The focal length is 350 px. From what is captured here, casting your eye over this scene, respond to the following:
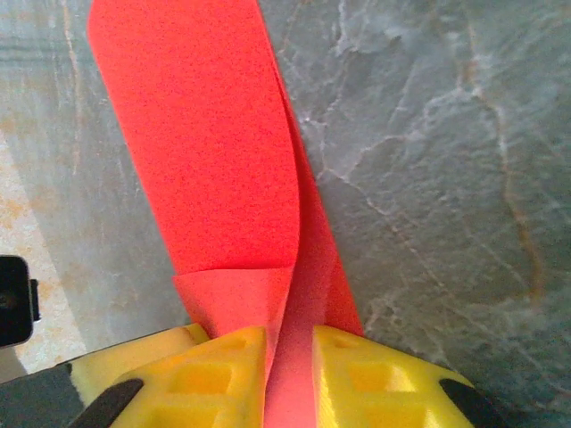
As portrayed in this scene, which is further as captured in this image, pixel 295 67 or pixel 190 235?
pixel 190 235

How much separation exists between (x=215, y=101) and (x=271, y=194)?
1.22 inches

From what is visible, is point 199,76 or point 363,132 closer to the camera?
point 363,132

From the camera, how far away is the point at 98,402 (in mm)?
57

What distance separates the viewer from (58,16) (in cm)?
17.5

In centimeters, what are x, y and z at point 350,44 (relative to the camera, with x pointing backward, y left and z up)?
(-6.2, -1.1, 3.0)

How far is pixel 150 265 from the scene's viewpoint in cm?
18.1

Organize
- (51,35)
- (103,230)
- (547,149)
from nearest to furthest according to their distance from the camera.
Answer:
1. (547,149)
2. (51,35)
3. (103,230)

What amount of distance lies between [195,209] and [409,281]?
0.264 ft

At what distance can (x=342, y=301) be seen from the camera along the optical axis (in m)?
0.083

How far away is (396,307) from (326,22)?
0.057 meters

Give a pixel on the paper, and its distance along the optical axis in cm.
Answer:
(205,151), 10.7 cm

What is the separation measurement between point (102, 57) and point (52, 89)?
0.112 meters

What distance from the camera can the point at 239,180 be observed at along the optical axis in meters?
0.099

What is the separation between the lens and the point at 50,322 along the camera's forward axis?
1.841ft

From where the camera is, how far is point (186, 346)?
0.426 feet

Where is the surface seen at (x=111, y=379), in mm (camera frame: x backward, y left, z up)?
(-114, 59, -56)

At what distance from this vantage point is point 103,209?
0.709 feet
